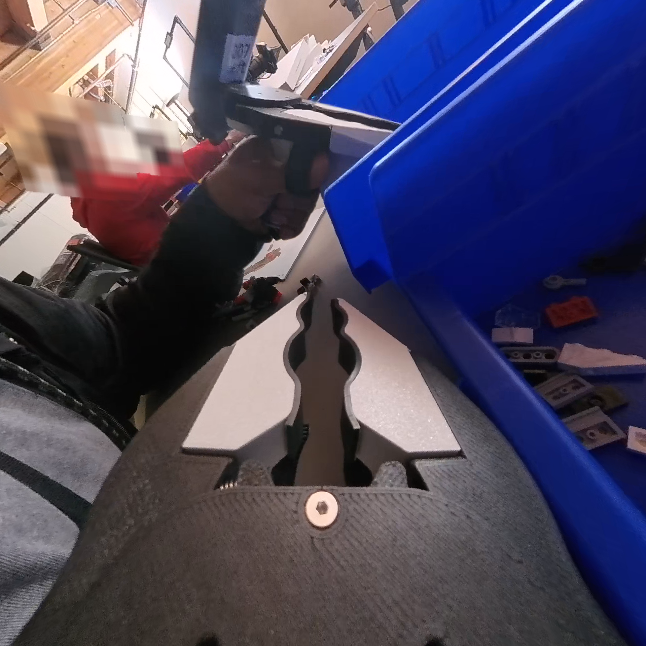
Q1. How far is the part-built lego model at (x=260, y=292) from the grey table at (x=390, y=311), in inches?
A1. Roughly 6.1 in in a straight line.

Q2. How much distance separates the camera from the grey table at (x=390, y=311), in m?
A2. Its depth is about 0.202 m.

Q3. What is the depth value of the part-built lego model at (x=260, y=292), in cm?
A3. Roughly 30.0 cm from the viewpoint.

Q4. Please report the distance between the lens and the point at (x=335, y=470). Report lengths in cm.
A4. About 16.1 cm from the camera.

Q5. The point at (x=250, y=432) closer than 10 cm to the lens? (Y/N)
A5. Y

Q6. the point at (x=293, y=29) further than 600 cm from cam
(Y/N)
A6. N

